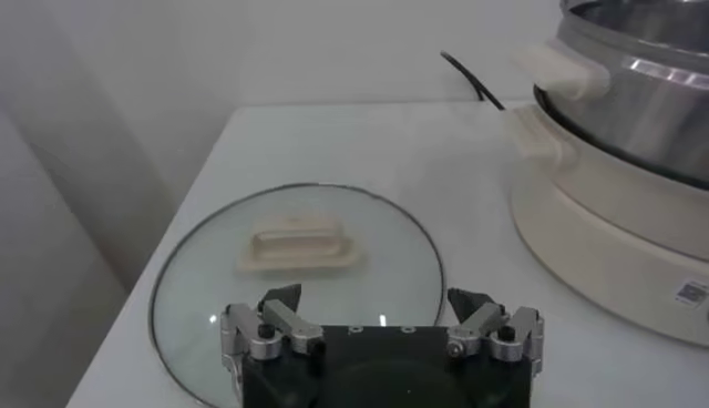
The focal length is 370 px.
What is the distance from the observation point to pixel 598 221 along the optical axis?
11.34 inches

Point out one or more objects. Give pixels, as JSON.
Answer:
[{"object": "glass lid", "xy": [294, 266]}]

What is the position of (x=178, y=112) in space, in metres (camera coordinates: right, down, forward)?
(-0.318, -0.166, 0.650)

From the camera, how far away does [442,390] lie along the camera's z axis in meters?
0.121

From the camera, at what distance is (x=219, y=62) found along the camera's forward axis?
0.602 m

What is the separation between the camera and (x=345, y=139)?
0.558m

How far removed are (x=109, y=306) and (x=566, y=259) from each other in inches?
30.09

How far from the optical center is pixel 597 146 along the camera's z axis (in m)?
0.261

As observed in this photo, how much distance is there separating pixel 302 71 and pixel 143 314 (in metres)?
0.448

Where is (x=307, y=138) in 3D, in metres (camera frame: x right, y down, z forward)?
(-0.075, -0.104, 0.564)

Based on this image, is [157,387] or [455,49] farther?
[455,49]

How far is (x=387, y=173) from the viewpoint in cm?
48.8

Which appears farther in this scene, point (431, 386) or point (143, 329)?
point (143, 329)

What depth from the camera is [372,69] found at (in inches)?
24.34

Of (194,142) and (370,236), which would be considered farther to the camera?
(194,142)

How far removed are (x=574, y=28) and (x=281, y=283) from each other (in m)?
0.318

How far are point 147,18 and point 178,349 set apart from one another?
0.514 meters

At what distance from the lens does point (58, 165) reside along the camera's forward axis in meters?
0.703
